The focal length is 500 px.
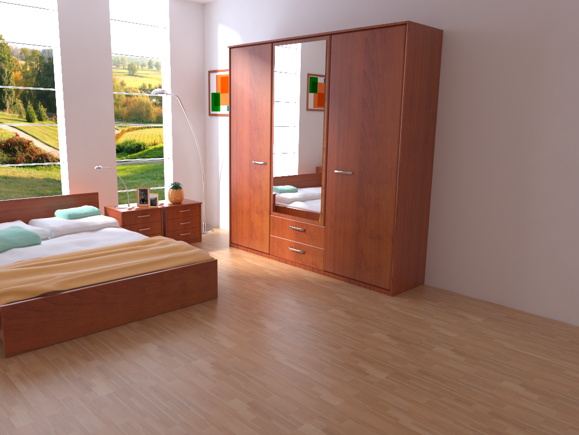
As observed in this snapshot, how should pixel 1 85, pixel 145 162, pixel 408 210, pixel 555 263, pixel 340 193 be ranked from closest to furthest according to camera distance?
1. pixel 555 263
2. pixel 408 210
3. pixel 340 193
4. pixel 1 85
5. pixel 145 162

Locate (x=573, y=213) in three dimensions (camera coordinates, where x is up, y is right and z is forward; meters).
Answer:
(0.03, 1.86, 3.28)

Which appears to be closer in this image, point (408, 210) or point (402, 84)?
point (402, 84)

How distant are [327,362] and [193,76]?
4.14m

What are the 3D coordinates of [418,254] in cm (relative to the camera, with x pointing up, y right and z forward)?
(-30, 103, 400)

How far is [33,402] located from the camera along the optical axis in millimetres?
2320

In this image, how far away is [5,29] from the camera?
20.5ft

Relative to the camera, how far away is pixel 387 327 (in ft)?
10.7

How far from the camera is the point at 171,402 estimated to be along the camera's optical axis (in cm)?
234

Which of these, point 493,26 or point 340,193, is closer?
point 493,26

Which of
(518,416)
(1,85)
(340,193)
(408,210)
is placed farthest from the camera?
(1,85)

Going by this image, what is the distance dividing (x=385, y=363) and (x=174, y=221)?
3025 mm

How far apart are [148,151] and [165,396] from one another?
220 inches

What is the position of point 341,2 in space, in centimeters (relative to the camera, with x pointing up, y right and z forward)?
(188, 45, 440)

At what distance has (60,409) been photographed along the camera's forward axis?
2.27 m

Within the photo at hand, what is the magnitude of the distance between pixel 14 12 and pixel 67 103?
2367 millimetres

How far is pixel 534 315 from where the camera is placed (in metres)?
3.52

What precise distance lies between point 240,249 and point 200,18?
2.75 meters

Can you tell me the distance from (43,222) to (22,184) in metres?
2.71

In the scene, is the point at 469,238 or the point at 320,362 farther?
the point at 469,238

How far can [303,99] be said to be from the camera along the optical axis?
423cm

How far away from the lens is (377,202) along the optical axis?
3821mm

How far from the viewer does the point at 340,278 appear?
418cm
